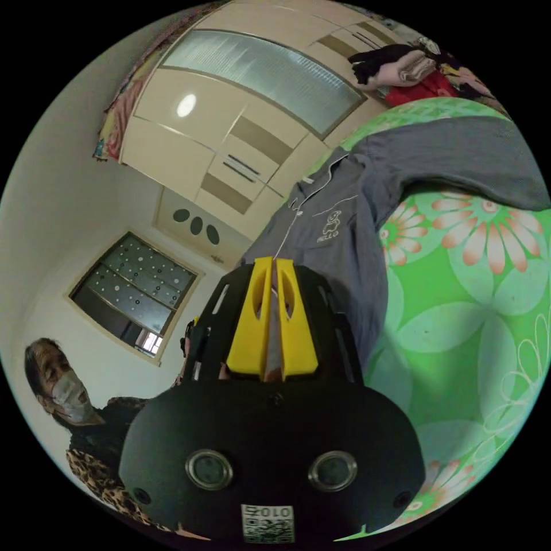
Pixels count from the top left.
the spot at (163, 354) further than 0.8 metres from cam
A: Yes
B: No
A
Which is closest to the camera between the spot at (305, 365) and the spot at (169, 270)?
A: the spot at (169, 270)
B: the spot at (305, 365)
B
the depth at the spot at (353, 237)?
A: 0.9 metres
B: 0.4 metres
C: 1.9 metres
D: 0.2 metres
D
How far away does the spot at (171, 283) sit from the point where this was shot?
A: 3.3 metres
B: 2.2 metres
B
